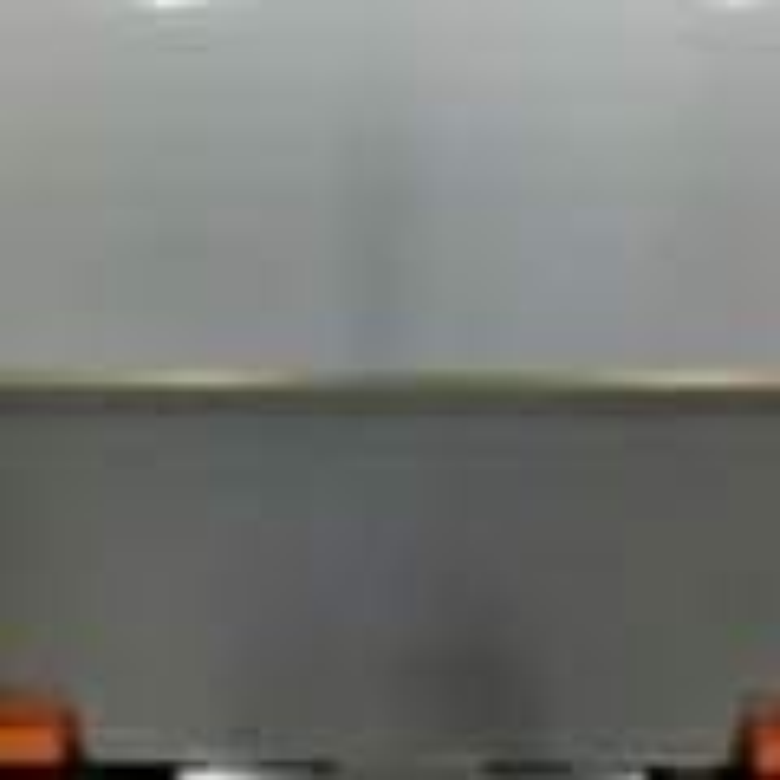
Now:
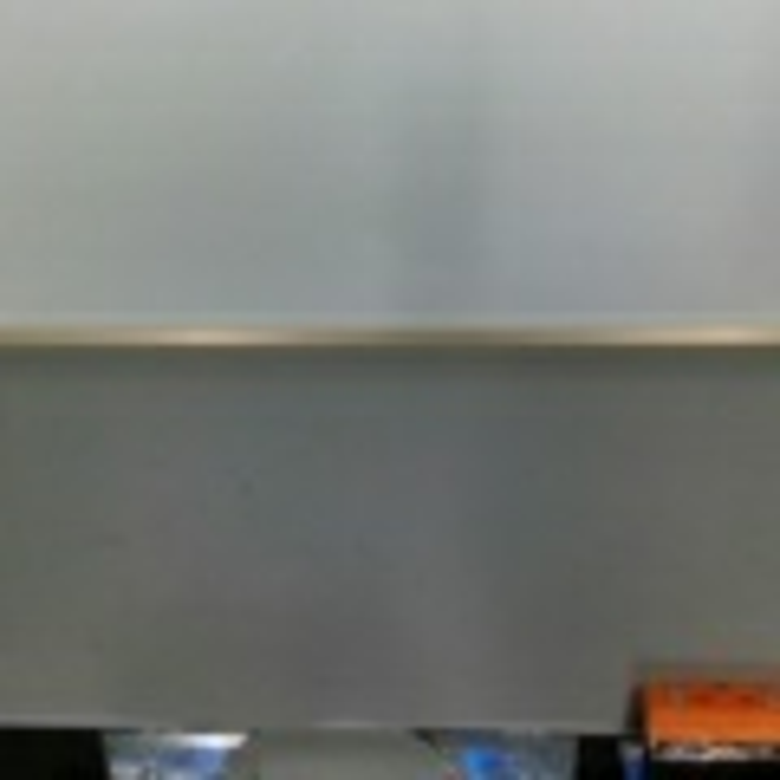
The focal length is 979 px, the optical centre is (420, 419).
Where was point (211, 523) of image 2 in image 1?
[329, 554]
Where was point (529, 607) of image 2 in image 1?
[641, 639]
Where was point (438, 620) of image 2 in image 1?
[549, 652]
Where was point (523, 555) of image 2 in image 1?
[638, 587]
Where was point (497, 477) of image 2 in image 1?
[617, 509]
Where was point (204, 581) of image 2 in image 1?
[318, 613]
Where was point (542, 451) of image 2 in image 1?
[664, 484]
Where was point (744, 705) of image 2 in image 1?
out of view
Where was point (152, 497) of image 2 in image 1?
[273, 528]
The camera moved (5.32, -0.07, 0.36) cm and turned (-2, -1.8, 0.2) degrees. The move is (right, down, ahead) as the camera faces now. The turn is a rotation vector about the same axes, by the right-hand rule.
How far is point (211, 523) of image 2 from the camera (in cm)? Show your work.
In image 1: (329, 554)
Lens distortion: small
Corrected for the turn = (329, 554) rotated by (2, 1.8, -0.2) degrees = (361, 519)
Disparity in x = 361 - 211 = 150 px
Pixels from centre = 361 - 420 = -59 px
Depth = (focal length * move right - pixels from centre * move ahead) / disparity = (979 * 5.32 - (-59) * 0.36) / 150 = (5208.28 - (-21.24)) / 150 = 5229.52 / 150 = 34.9 cm
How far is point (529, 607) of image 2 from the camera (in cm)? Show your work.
In image 1: (641, 639)
Lens distortion: small
Corrected for the turn = (641, 639) rotated by (2, 1.8, -0.2) degrees = (673, 604)
Disparity in x = 673 - 529 = 144 px
Pixels from centre = 673 - 420 = 253 px
Depth = (focal length * move right - pixels from centre * move ahead) / disparity = (979 * 5.32 - 253 * 0.36) / 144 = (5208.28 - 91.08) / 144 = 5117.2 / 144 = 35.5 cm
